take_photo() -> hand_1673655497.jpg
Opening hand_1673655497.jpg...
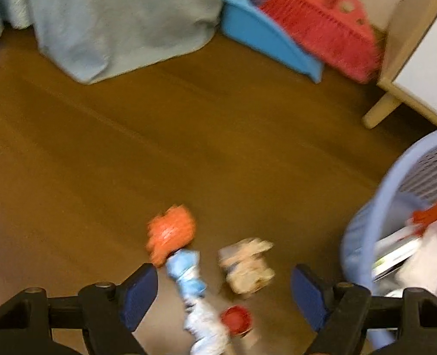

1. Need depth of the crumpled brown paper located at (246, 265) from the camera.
about 36.8 cm
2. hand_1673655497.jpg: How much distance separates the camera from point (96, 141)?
about 47.4 cm
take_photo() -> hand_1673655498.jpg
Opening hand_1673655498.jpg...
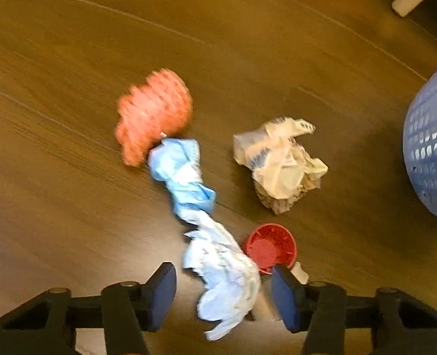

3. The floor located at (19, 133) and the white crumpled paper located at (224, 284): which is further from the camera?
the floor
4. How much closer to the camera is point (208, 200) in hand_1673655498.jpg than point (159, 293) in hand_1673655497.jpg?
14.4 cm
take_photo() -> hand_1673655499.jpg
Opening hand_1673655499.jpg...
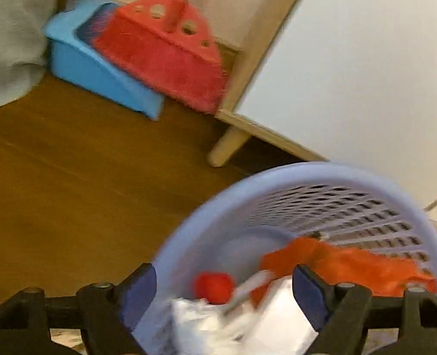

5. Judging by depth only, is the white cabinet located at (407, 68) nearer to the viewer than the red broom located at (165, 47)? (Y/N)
Y
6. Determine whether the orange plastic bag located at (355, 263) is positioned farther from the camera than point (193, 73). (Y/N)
N
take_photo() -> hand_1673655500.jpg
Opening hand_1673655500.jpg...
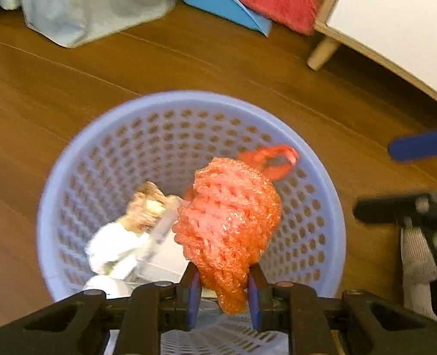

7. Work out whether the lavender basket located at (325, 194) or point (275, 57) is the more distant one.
point (275, 57)
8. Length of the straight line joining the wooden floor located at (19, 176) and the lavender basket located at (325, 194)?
about 44.8 cm
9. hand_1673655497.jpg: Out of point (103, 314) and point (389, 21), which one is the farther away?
point (389, 21)
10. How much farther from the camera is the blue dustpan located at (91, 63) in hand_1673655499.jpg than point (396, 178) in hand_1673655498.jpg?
20.6 cm
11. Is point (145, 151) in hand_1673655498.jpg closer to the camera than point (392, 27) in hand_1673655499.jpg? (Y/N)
Y
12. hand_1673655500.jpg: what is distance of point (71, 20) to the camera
about 55.1 cm
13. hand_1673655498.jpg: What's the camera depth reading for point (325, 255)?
about 24.6 cm
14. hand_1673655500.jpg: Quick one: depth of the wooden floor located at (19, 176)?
about 44.2 cm
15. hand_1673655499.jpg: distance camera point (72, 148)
about 45.4 cm
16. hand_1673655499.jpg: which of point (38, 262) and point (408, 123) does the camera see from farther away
point (408, 123)
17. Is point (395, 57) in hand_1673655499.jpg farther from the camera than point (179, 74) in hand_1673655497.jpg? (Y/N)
N
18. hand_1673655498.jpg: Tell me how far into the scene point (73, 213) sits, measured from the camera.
about 22.8 cm
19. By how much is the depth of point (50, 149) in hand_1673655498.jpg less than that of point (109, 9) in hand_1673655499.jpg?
33.6 cm
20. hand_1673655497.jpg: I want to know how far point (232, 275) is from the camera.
about 36.6 cm
